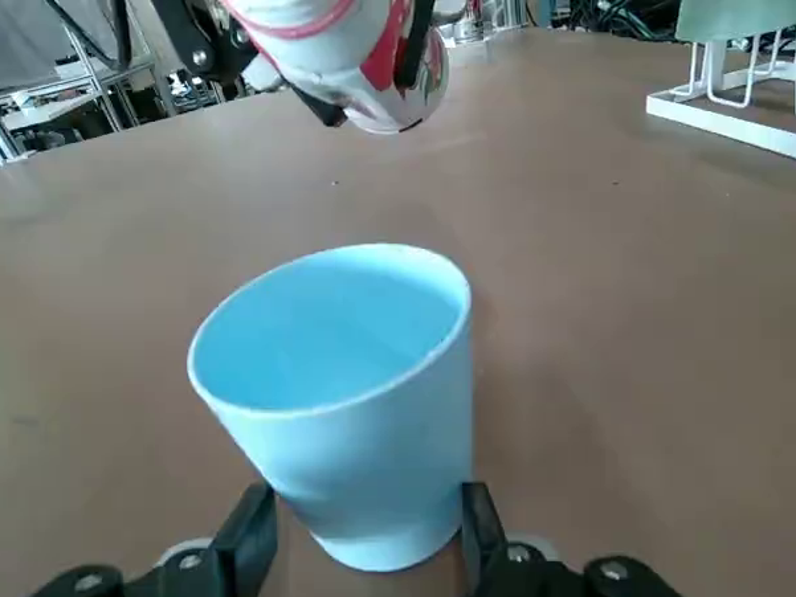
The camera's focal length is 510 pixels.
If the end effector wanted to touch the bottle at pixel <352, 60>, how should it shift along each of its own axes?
left by 0.9 centimeters; up by 14.7 centimeters; forward by 5.3 centimeters
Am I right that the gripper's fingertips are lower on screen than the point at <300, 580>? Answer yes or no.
no
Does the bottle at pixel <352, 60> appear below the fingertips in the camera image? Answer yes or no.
no
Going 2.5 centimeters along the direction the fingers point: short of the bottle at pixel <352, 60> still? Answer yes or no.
yes
